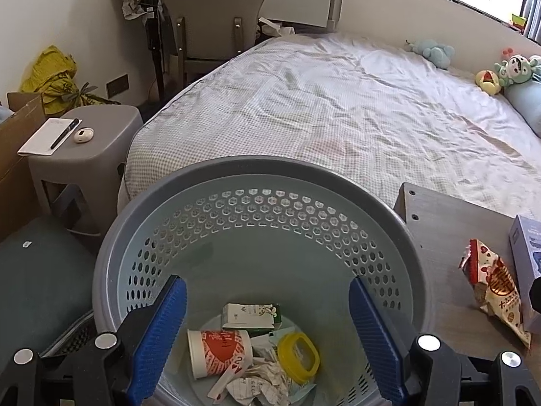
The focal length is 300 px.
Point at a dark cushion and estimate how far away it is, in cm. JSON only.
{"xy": [21, 295], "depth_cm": 45.2}
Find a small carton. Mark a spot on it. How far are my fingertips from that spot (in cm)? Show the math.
Where the fingertips would meet: pixel (266, 290), depth ≈ 13.1 cm
Small carton: pixel (251, 315), depth ≈ 42.7 cm
Forward = object depth − fingertip depth = 42.7 − 13.1 = 29.6 cm
Right of the fingertips ≈ -2.2 cm
Down from the fingertips ≈ 11.8 cm
Straight-line distance = √(forward² + right² + down²) = √(29.6² + (-2.2)² + 11.8²) = 31.9 cm
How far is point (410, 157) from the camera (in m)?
0.563
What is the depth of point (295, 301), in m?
0.422
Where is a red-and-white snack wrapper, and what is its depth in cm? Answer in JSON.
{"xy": [494, 290], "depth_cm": 21.5}
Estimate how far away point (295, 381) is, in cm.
35.2
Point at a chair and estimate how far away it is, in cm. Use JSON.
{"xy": [212, 15], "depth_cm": 106.0}
